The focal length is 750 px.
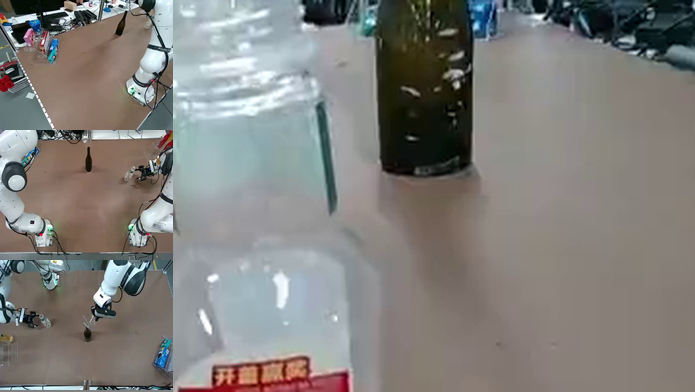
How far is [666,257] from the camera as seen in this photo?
514mm

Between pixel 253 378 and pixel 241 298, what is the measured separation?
0.019m

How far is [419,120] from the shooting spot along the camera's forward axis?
0.676 meters

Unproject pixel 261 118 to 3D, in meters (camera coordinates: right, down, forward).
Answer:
(-0.037, -0.017, 0.160)

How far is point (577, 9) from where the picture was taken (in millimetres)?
1525

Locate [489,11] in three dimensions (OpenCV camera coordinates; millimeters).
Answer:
(94, -336, 1460)

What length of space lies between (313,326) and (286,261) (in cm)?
1.7

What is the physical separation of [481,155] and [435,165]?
0.245 ft

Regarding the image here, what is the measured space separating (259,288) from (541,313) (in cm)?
29.7

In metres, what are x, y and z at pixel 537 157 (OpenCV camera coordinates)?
(0.094, -0.034, 0.740)

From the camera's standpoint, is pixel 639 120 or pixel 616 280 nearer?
pixel 616 280

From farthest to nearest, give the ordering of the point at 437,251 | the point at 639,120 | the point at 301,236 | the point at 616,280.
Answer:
the point at 639,120 > the point at 437,251 > the point at 616,280 > the point at 301,236

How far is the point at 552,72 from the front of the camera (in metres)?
1.133

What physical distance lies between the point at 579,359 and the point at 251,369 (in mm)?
260

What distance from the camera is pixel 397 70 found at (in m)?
0.669

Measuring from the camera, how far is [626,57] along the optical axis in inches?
47.98

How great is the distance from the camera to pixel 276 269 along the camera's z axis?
0.166m

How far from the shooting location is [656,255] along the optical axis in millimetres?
515

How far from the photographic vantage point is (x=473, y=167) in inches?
28.07

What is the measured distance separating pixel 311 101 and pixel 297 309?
4.7 centimetres

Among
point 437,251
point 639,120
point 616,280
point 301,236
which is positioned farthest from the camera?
point 639,120

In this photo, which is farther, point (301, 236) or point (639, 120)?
point (639, 120)
